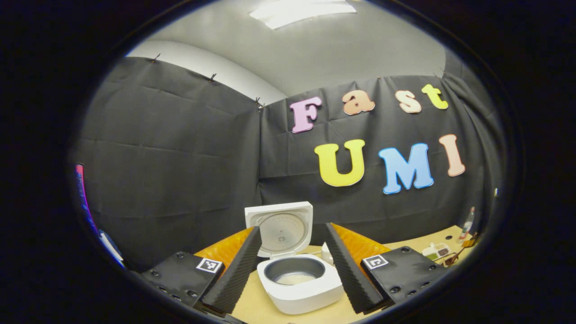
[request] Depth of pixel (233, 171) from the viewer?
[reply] I'd say 102.1 centimetres.
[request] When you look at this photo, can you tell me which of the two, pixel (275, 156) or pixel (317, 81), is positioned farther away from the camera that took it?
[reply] Pixel (317, 81) is deeper.
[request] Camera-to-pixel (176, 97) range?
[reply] It's about 63.8 centimetres away.
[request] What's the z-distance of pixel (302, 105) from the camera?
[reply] Estimated at 116.6 centimetres.
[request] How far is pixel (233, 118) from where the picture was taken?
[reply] Close to 110.9 centimetres.
